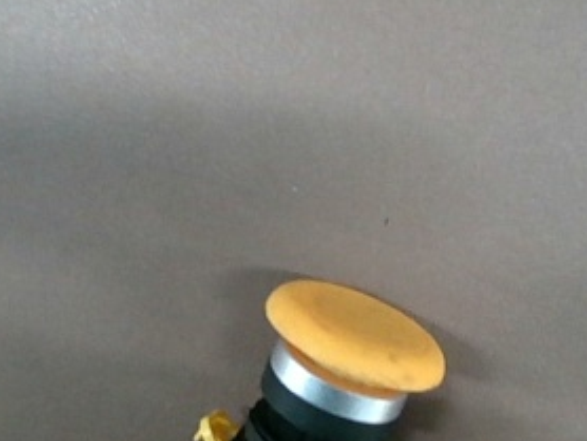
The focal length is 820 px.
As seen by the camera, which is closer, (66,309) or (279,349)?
(279,349)

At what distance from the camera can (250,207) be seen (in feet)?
0.62

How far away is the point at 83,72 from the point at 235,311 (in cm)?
6.8

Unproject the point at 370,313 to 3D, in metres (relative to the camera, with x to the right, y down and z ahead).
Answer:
(0.017, 0.020, 0.180)

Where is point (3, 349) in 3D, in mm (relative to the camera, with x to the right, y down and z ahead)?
(-73, 32, 207)

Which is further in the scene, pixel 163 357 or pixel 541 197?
pixel 163 357

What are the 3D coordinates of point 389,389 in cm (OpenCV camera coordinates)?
(2.0, 3.5, 16.9)

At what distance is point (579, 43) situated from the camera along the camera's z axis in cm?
17.1

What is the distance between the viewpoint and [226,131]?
0.19 metres

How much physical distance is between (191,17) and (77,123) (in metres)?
0.04

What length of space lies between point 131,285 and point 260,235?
0.03 m

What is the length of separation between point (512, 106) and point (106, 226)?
0.10 m

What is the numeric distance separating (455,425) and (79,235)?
99 millimetres

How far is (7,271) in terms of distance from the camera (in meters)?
0.20

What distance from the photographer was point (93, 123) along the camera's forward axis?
0.647 ft

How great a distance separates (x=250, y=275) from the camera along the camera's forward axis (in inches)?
7.55

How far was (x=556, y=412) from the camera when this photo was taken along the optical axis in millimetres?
179

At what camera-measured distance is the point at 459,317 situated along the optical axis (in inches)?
7.17

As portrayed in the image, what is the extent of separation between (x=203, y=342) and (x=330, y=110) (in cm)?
6.2

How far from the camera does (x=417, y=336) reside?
179 mm
